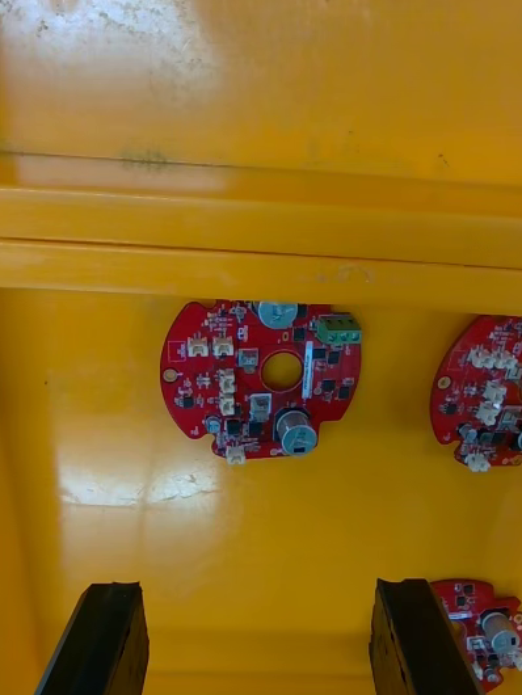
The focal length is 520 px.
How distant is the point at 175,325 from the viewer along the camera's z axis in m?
0.220

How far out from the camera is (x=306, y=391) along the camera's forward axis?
241 millimetres

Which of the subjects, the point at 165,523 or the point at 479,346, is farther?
the point at 165,523

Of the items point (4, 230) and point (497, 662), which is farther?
point (497, 662)

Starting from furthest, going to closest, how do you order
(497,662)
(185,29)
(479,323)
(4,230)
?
(497,662)
(479,323)
(185,29)
(4,230)

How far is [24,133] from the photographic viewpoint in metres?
0.203

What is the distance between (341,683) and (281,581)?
0.309 feet

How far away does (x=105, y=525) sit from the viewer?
0.279 meters

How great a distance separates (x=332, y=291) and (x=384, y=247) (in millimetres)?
21

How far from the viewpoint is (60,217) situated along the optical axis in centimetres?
15.2

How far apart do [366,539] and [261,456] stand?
0.285 feet

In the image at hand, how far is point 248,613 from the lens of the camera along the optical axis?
0.306 meters

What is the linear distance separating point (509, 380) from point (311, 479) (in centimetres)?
10.8

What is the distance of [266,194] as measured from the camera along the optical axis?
0.165 m

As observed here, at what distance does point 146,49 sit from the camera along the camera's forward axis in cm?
19.3

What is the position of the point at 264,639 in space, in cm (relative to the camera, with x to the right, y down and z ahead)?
(0.2, 18.1, 31.5)

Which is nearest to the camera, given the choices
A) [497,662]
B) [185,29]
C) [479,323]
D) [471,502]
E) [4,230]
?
[4,230]

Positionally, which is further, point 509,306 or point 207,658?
point 207,658

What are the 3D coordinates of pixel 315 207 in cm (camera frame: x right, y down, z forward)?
(1.6, -4.1, 15.3)

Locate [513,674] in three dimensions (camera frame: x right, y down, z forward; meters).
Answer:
(0.157, 0.204, 0.313)

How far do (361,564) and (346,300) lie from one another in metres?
0.192

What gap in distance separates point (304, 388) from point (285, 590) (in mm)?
137

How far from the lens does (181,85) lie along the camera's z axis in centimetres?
19.7
